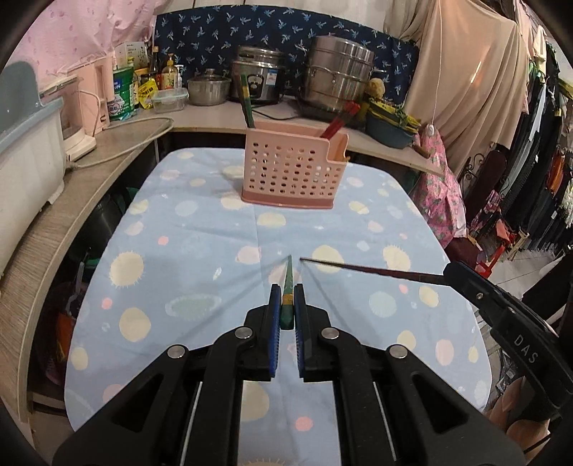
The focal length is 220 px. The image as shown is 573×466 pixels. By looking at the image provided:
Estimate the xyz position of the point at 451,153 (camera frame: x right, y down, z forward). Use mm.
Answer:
(1066, -509, 1066)

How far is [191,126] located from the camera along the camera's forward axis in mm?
571

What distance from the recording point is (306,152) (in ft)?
1.137

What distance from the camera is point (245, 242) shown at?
1.123 feet

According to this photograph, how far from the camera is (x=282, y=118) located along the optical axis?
733mm

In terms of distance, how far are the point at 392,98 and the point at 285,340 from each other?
1.236 meters

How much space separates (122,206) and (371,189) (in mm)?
731

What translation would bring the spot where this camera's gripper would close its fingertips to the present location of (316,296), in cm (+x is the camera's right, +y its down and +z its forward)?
(4.1, 5.4, 16.6)

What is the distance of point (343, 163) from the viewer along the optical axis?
37.1 cm

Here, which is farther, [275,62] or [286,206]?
[275,62]

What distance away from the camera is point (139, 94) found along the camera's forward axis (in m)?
0.659

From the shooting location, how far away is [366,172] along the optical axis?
0.606 metres

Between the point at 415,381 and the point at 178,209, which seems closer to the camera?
the point at 415,381

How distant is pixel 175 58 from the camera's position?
802 millimetres

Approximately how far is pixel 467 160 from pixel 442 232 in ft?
2.027

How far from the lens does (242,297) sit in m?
0.276

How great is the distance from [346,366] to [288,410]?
0.199 metres

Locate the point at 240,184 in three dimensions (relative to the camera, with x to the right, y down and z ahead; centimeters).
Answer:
(-10.0, -10.3, 45.3)

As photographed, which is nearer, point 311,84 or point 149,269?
point 149,269

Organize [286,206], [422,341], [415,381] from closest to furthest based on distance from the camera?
[415,381], [422,341], [286,206]

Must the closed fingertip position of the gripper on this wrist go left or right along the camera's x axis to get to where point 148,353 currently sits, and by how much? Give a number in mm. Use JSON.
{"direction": "left", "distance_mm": 165}

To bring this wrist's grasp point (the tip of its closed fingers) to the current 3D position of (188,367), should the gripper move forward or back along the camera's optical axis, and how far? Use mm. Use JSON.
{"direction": "back", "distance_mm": 72}

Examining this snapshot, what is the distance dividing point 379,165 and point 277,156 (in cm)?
62.6

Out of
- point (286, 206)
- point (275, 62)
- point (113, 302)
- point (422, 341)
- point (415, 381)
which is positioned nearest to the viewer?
point (415, 381)

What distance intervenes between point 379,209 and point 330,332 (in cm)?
45.5

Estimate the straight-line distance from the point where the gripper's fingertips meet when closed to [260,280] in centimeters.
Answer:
17.6

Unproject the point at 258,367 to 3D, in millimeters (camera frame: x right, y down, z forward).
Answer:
(-10, 45, 63)
